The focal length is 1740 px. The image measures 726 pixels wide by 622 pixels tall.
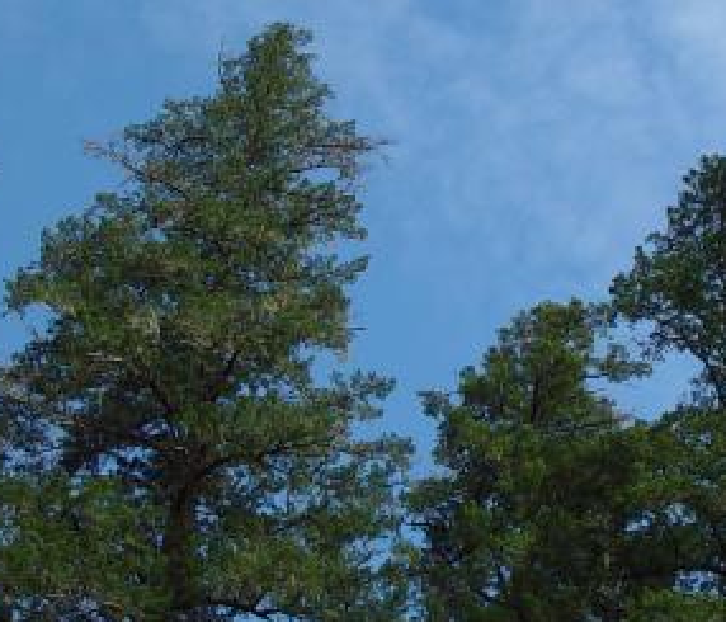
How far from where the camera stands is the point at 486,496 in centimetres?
2418

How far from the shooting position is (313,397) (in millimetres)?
20408

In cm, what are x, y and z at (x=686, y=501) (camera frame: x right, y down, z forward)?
(411, 242, 2189)

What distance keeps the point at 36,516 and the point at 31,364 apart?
10.1 feet

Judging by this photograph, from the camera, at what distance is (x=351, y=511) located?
19870mm

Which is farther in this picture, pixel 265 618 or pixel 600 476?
pixel 600 476

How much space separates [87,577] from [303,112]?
7804mm

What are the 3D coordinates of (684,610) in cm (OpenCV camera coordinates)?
(356, 332, 1910)

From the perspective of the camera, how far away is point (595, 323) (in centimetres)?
2565

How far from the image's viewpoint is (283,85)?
23140mm

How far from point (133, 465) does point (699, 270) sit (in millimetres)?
9470

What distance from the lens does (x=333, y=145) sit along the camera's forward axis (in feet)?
75.1

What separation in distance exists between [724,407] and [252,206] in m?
7.45

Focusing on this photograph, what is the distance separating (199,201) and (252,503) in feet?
12.8

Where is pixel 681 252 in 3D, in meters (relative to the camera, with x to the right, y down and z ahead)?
(4.85, -0.89, 26.24)

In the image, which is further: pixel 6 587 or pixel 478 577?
pixel 478 577

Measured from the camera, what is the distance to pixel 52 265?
20806mm

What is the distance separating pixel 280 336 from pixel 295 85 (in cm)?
452

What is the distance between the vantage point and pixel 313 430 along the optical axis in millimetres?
19437

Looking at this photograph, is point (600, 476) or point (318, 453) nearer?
point (318, 453)

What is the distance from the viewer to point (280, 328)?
20207 mm
